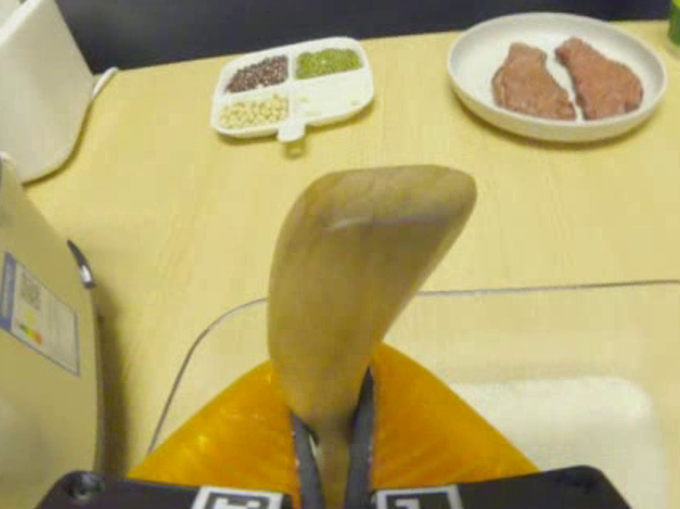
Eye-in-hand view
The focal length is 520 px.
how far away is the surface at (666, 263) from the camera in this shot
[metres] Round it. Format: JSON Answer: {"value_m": 0.29}
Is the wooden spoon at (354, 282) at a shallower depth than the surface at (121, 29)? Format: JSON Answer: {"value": true}
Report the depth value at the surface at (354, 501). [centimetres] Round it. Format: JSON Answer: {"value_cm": 8}
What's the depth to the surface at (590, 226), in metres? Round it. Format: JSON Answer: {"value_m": 0.32}
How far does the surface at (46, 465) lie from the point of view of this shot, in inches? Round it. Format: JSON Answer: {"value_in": 7}
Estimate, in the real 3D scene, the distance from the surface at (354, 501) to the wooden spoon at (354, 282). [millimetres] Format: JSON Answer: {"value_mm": 47}
